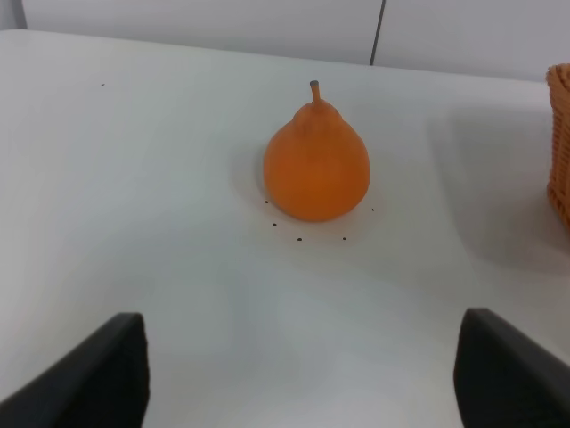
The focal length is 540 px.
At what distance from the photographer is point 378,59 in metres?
0.675

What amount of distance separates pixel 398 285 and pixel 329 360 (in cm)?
8.1

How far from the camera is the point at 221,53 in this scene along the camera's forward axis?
626mm

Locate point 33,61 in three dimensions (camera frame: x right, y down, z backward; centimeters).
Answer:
(-26.5, -16.0, -56.2)

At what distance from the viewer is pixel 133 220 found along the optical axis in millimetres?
389

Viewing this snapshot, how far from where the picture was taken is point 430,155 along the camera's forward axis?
1.636ft

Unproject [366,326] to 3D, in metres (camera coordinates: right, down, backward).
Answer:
(0.047, 0.068, -0.335)

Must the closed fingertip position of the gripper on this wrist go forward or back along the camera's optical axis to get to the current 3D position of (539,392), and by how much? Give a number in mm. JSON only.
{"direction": "back", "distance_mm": 36}

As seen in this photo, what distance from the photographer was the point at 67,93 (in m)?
0.519

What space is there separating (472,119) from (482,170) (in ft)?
0.314

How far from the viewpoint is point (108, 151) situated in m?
0.452

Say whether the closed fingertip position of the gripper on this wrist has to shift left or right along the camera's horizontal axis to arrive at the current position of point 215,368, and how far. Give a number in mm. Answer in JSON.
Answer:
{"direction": "left", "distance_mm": 45}

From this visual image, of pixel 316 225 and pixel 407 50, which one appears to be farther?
pixel 407 50

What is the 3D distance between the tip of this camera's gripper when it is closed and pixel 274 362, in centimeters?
19.2

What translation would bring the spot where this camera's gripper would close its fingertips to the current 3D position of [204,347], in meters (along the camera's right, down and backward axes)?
(-0.053, 0.044, -0.188)

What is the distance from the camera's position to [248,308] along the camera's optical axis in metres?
0.337

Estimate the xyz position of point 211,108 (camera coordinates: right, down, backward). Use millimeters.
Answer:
(-77, -106, -525)

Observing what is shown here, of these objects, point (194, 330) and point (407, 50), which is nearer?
point (194, 330)

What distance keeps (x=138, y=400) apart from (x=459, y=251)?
331 mm

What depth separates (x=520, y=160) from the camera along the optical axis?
50.9cm

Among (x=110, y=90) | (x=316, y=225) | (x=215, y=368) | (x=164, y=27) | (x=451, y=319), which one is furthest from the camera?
(x=164, y=27)

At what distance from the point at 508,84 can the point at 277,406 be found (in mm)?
509

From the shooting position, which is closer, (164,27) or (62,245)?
(62,245)

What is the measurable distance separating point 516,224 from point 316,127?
0.188m

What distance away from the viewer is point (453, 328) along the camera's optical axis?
113mm

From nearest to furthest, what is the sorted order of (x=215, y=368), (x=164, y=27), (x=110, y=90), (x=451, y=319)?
(x=451, y=319)
(x=215, y=368)
(x=110, y=90)
(x=164, y=27)

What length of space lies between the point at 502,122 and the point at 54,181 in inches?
16.98
